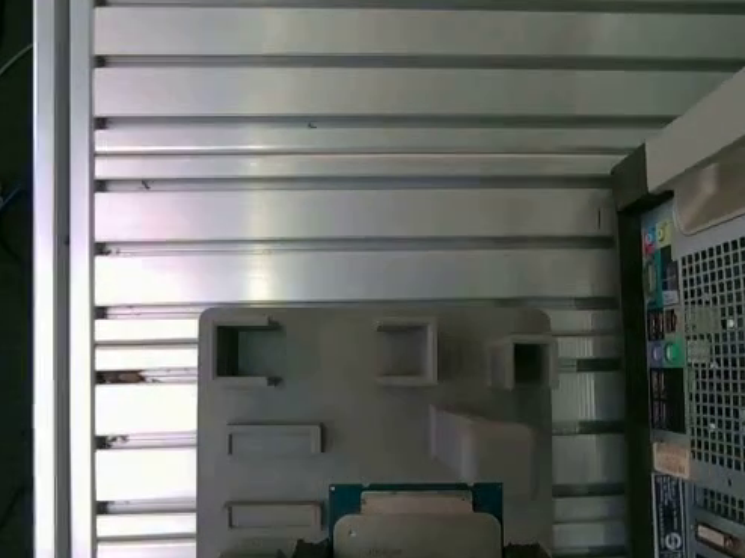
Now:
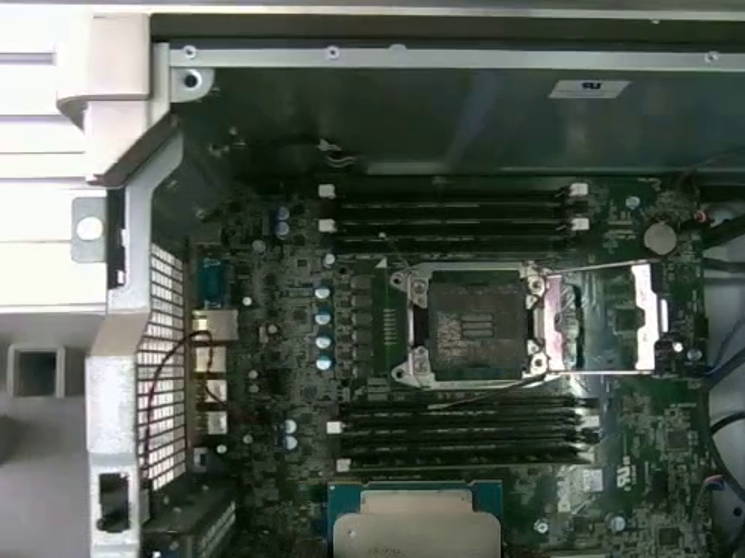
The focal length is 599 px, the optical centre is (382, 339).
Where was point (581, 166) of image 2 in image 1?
out of view
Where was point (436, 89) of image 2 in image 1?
out of view
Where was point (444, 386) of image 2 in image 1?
out of view
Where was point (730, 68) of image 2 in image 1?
out of view
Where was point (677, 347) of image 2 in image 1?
out of view
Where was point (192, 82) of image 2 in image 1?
out of view
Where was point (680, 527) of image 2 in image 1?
out of view
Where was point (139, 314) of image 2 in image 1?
out of view
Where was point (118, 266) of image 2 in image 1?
out of view
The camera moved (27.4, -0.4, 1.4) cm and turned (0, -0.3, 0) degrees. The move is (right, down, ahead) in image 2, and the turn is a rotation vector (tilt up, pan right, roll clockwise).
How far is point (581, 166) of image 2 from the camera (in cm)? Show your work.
Match in image 1: out of view, so can't triangulate
Depth by eye ≈ 35.6 cm
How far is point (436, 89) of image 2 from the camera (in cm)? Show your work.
Match in image 1: out of view, so can't triangulate
Depth by eye ≈ 24.0 cm
